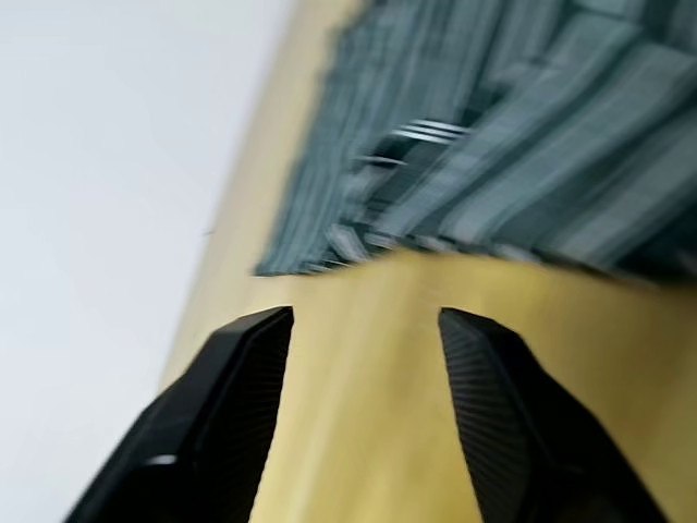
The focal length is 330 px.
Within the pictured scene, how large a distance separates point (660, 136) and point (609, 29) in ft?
0.20

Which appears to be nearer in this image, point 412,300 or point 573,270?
point 573,270

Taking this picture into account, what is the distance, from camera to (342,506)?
0.558 feet

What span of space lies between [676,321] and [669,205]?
0.123 feet

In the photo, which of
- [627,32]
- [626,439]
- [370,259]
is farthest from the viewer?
[370,259]

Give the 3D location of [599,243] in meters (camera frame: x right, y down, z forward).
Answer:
(0.085, -0.014, 0.114)

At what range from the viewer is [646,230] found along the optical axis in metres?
0.10

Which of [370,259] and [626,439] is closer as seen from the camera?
[626,439]

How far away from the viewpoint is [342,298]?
0.23 metres

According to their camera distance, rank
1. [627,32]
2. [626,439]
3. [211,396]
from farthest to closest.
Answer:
[627,32] → [626,439] → [211,396]

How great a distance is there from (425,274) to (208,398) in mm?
136

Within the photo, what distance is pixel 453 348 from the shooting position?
0.09m

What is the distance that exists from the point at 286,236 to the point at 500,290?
243mm

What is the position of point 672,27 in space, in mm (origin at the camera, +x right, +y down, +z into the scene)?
(117, -94, 116)

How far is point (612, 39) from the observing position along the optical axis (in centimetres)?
13.4

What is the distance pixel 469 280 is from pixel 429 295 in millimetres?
24

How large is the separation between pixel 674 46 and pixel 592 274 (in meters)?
0.09

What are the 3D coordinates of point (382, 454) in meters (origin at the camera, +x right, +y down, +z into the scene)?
(0.014, 0.083, 0.160)

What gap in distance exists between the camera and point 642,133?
0.378ft

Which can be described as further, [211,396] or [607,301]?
[607,301]

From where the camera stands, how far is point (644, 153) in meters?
0.11

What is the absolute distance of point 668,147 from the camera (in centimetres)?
10.8

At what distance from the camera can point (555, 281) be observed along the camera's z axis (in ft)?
0.40
